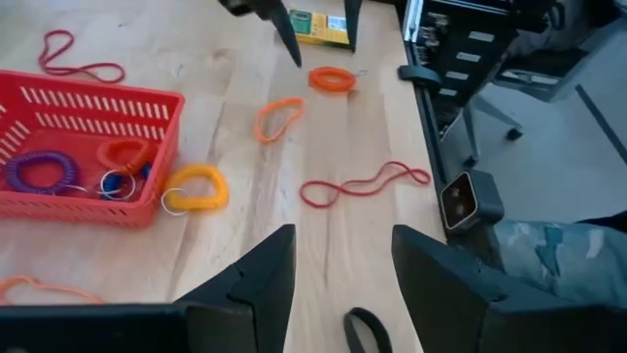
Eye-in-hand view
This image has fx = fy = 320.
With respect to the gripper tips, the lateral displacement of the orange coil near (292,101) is 38 mm left.
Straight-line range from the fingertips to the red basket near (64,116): 295 mm.
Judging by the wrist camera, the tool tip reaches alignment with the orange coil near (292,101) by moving up.
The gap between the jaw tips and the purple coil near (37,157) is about 289 mm.
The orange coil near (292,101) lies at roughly 362 mm from the camera.
